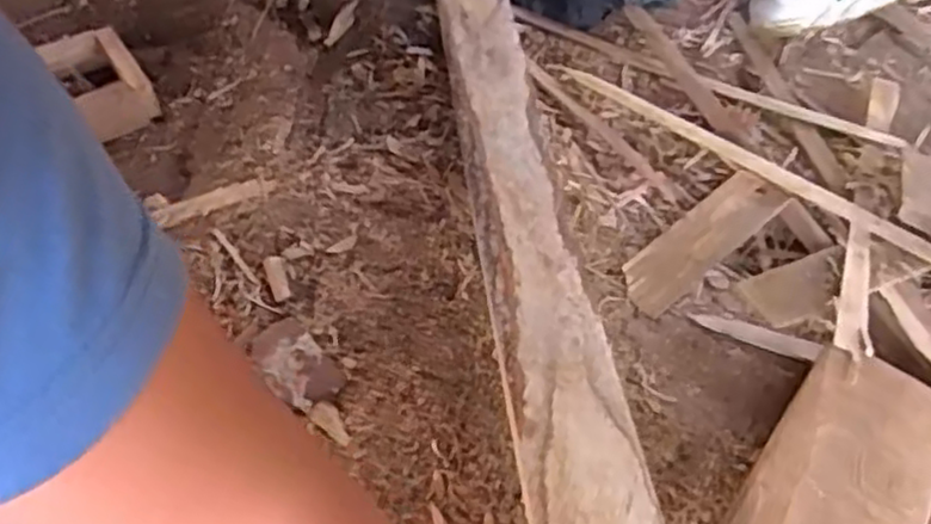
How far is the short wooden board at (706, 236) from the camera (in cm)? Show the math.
Edges: (633, 305), (773, 187)
True span: about 17.7 cm
Span in the image = sqrt((773 - 633)^2 + (305 - 187)^2) = 183 px
Focal length: about 840 px
Depth = focal length * true span / span in the image = 840 * 17.7 / 183 = 81.2 cm
